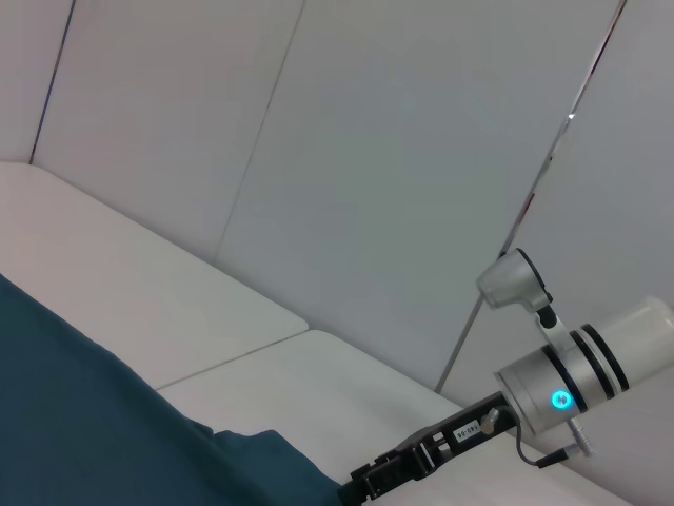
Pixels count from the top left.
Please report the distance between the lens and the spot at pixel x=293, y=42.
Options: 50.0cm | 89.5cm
89.5cm
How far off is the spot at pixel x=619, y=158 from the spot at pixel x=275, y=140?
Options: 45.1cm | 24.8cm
45.1cm
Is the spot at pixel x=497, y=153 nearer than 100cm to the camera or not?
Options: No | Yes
Yes
